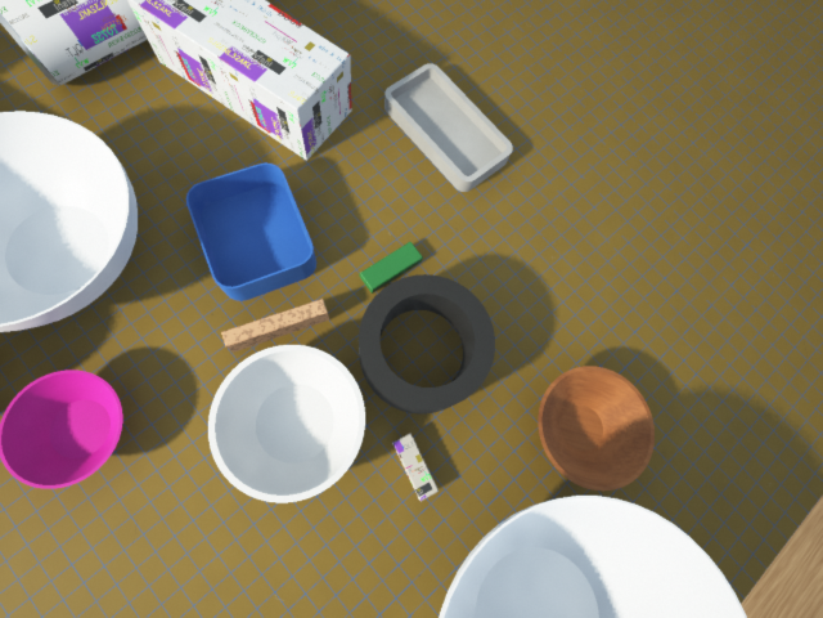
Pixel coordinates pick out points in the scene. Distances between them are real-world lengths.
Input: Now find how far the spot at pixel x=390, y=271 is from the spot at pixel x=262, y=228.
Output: Approximately 12 cm.
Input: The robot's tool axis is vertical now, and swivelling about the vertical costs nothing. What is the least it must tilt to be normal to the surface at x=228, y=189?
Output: Approximately 89 degrees.
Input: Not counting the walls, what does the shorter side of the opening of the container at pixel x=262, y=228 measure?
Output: Approximately 8 cm.
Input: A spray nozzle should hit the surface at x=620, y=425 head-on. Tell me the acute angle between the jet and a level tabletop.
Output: Approximately 45 degrees.
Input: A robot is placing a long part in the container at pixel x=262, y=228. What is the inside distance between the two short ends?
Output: Approximately 10 cm.
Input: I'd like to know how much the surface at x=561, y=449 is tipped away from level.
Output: Approximately 46 degrees.
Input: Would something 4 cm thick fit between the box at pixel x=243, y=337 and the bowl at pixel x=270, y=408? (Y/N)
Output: N.
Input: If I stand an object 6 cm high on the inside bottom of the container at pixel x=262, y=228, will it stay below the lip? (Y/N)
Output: N.
